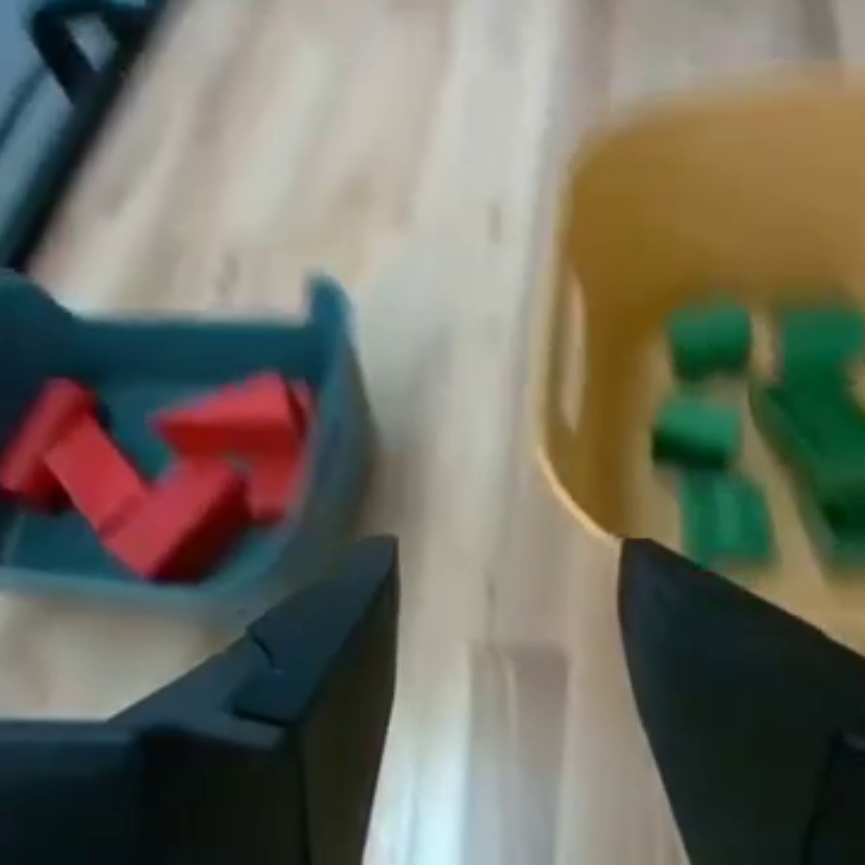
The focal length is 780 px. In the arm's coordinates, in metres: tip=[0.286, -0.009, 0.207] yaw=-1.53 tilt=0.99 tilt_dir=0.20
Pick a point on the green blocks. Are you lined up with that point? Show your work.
Green blocks: pixel (777, 431)
Spot straight below the gripper: (614, 821)
Gap right in the image ≈ 0.083 m
Gap up in the image ≈ 0.136 m
Image right, in the arm's axes = (cos(yaw), sin(yaw)) = (cos(-1.53), sin(-1.53)) = (0.041, -0.999)
Image up, in the arm's axes = (-sin(yaw), cos(yaw)) = (0.999, 0.041)
Move = gap right × image right + gap up × image up = 0.083 × (0.041, -0.999) + 0.136 × (0.999, 0.041) = (0.139, -0.077) m
Goal = tip + move = (0.286, -0.009) + (0.139, -0.077) = (0.425, -0.086) m
Distance to move = √(0.139² + (-0.077)²) = 0.159 m
Lined up (within 0.02 m)? 0.159 ≥ 0.02, so no
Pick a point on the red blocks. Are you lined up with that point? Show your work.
Red blocks: pixel (179, 517)
Spot straight below the gripper: (614, 821)
Gap right in the image ≈ -0.166 m
Gap up in the image ≈ 0.118 m
Image right, in the arm's axes = (cos(yaw), sin(yaw)) = (cos(-1.53), sin(-1.53)) = (0.041, -0.999)
Image up, in the arm's axes = (-sin(yaw), cos(yaw)) = (0.999, 0.041)
Move = gap right × image right + gap up × image up = -0.166 × (0.041, -0.999) + 0.118 × (0.999, 0.041) = (0.111, 0.171) m
Goal = tip + move = (0.286, -0.009) + (0.111, 0.171) = (0.397, 0.162) m
Distance to move = √(0.111² + 0.171²) = 0.204 m
Lined up (within 0.02 m)? 0.204 ≥ 0.02, so no
